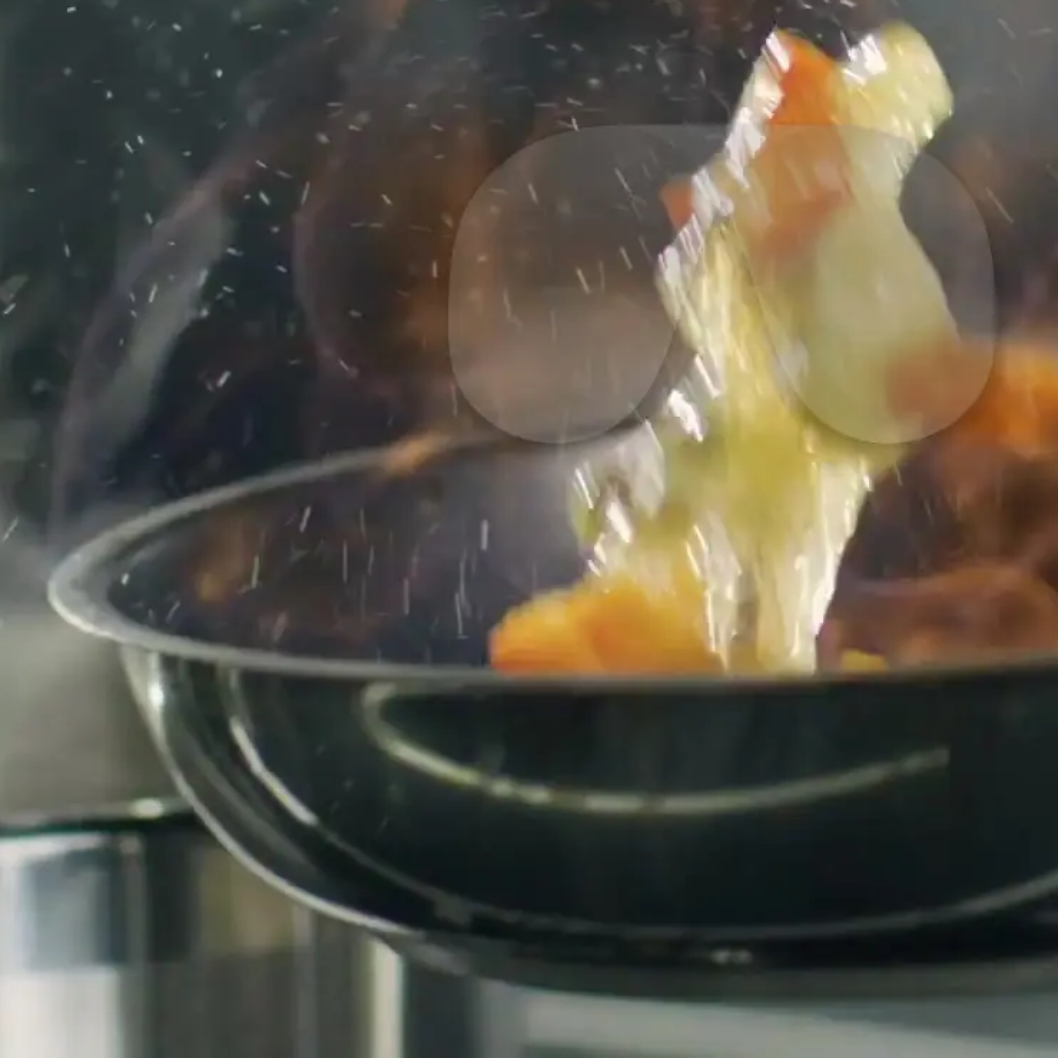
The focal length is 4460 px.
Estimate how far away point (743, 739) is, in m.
0.59
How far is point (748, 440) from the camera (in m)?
0.77
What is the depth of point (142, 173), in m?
0.85
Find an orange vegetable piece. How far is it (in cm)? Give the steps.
Location: (606, 633)
Opposite edges: (488, 643), (703, 627)
Size in pixels = √((703 − 488)² + (643 − 627)²) = 216 px
True size ≈ 3.4 cm
Distance = focal length × true size ÷ size in pixels = 4460 × 3.4 ÷ 216 = 70.2 cm
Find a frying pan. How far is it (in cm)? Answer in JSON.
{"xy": [975, 759], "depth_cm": 59.1}
